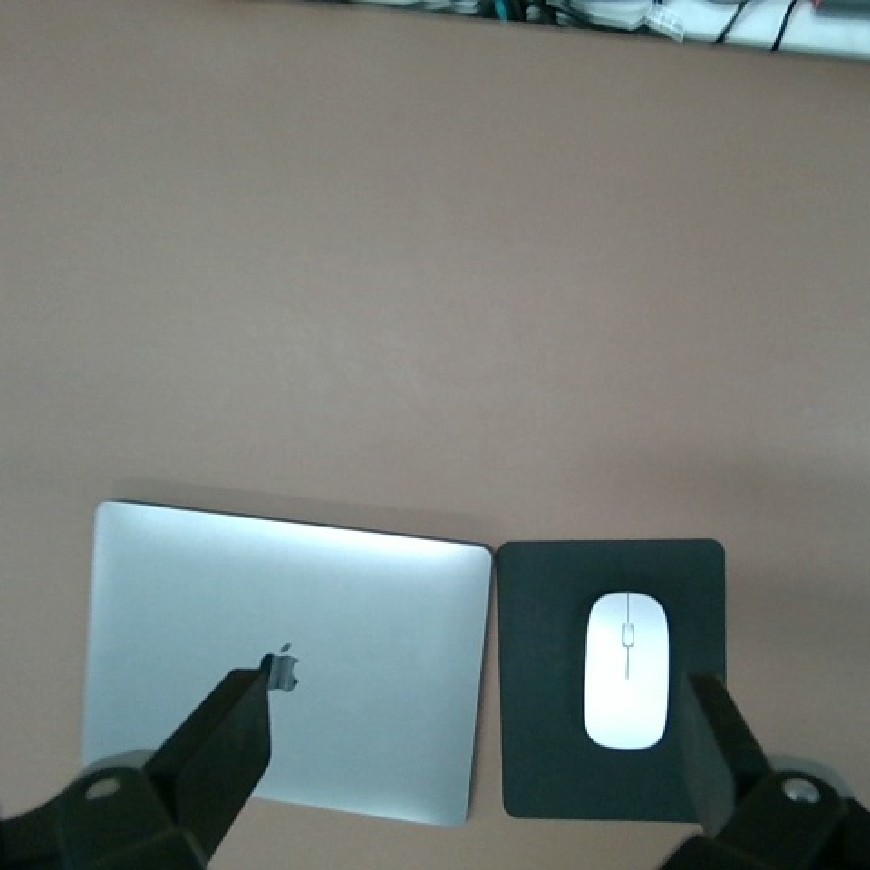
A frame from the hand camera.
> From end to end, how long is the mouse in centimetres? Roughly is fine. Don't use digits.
eleven centimetres
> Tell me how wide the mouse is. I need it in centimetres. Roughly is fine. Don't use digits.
six centimetres
